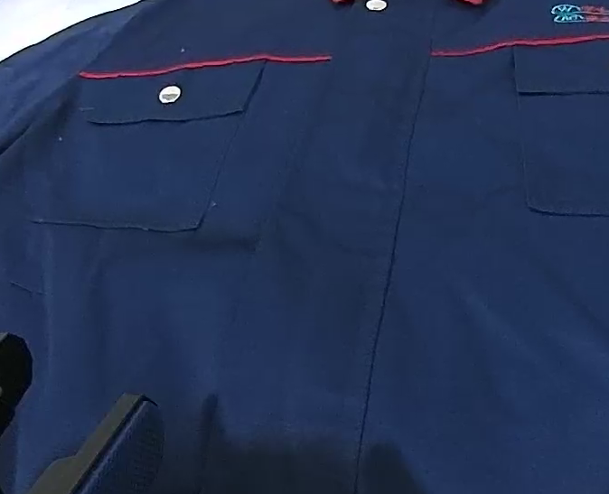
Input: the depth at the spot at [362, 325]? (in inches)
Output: Depth: 8.2 inches.
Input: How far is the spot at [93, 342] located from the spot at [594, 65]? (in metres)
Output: ~0.297 metres
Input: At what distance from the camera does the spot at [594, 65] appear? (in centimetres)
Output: I'd say 26.7 centimetres.
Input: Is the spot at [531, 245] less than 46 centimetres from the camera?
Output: yes
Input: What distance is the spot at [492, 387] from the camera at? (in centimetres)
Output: The camera is 17.7 centimetres from the spot at [492, 387].
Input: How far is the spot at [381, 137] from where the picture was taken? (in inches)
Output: That's 10.7 inches.
